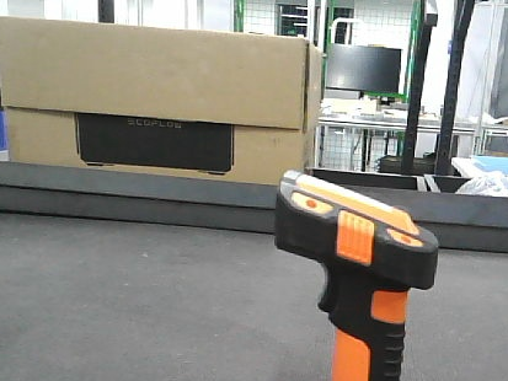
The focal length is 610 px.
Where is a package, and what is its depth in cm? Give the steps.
Pixel: (218, 105)
Edge pixels: (147, 172), (159, 28)
Span in pixels = √((159 - 147)² + (172 - 28)²) = 144 px
Actual span ≈ 21.5 cm
Distance = focal length · actual span / span in pixels = 610 · 21.5 / 144 = 91.1 cm
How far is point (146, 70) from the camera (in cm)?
91.3
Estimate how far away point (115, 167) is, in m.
0.959
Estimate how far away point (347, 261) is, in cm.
33.6
